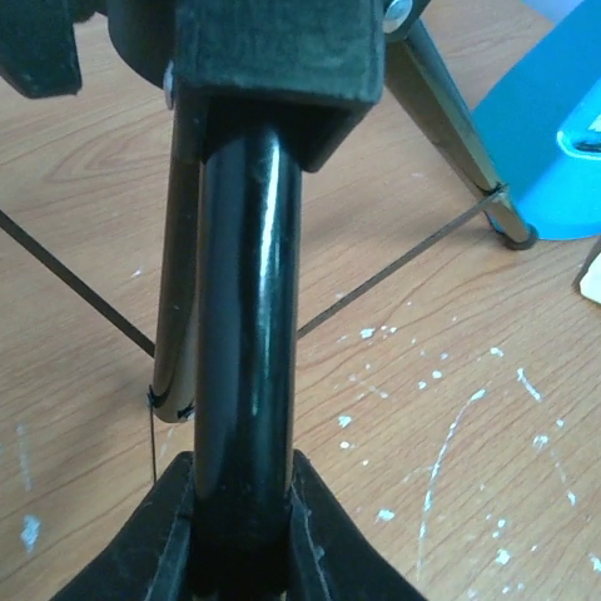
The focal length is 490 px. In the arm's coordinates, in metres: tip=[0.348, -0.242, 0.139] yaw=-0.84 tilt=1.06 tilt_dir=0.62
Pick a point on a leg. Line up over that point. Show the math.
Leg: pixel (420, 82)
Spot straight below the gripper: (238, 481)
Gap right in the picture ~ 0.076 m
Gap up in the picture ~ 0.161 m
Picture right, in the arm's axes = (cos(yaw), sin(yaw)) = (cos(-0.84), sin(-0.84)) = (0.667, -0.745)
Picture up, in the arm's axes = (-sin(yaw), cos(yaw)) = (0.745, 0.667)
Move = gap right * picture right + gap up * picture up = 0.076 * (0.667, -0.745) + 0.161 * (0.745, 0.667) = (0.171, 0.051) m
Target = tip + move = (0.348, -0.242) + (0.171, 0.051) = (0.519, -0.191) m
Distance to move = sqrt(0.171**2 + 0.051**2) = 0.178 m
Lined up already (within 0.02 m)? 0.178 >= 0.02, so no
